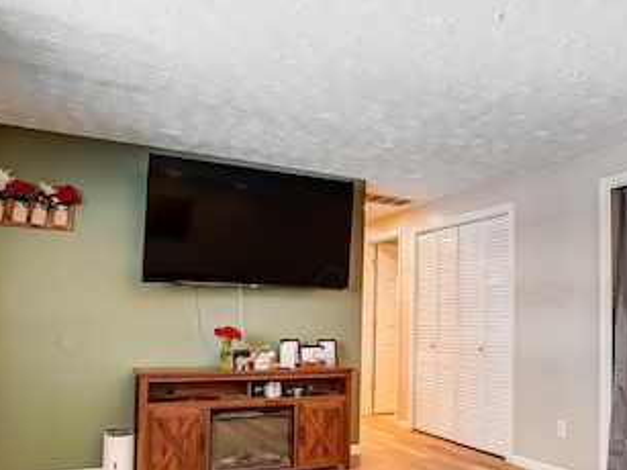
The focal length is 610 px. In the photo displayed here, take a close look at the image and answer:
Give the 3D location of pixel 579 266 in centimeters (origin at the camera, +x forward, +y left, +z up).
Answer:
(405, -189, -22)

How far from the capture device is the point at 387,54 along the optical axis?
2826 mm

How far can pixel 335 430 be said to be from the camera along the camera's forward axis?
14.9 ft

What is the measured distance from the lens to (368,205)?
6.56 m

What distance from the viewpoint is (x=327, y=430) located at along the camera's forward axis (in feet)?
14.9

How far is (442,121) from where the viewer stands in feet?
11.9

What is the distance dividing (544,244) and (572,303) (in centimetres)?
55

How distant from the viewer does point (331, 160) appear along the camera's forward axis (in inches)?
184

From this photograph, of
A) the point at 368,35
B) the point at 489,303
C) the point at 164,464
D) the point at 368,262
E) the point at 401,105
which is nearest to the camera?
the point at 368,35

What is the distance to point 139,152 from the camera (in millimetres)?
4798

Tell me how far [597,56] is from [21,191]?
3.65 m

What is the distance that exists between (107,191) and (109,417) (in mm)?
1571

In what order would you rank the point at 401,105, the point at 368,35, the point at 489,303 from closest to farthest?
the point at 368,35
the point at 401,105
the point at 489,303

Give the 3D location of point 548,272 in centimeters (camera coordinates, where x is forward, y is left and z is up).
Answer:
(435, -178, -28)

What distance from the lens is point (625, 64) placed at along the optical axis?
265cm

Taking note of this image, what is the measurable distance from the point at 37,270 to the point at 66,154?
809 millimetres

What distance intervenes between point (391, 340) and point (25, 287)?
3996mm

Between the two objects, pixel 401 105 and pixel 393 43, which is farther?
pixel 401 105

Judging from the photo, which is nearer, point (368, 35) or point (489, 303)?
point (368, 35)

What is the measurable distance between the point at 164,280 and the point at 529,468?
2998 mm

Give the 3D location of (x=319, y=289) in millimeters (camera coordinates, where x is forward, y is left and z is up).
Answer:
(4982, -82, -444)

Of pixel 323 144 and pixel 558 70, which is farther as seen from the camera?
pixel 323 144

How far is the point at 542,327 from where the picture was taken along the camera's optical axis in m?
4.35
